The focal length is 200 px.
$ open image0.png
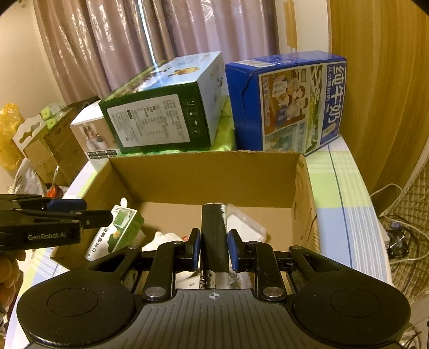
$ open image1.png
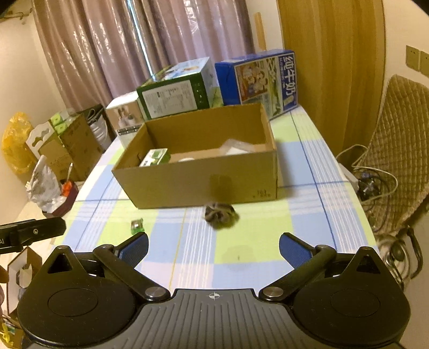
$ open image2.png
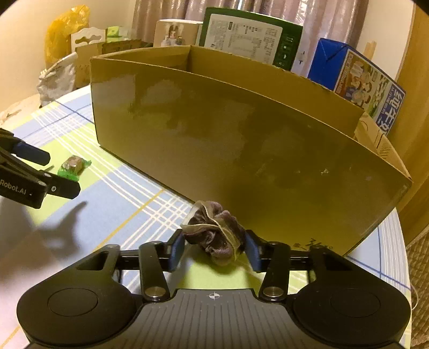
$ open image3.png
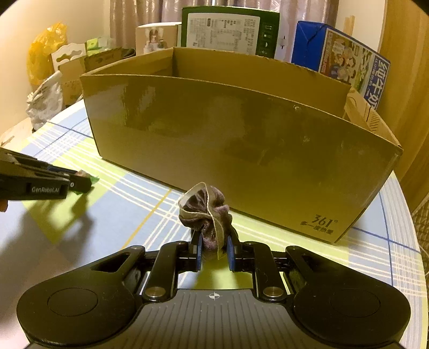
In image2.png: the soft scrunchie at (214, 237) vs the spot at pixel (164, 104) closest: The soft scrunchie at (214, 237)
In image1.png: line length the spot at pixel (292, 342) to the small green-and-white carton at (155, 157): 499 mm
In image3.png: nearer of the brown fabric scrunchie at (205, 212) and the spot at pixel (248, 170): The brown fabric scrunchie at (205, 212)
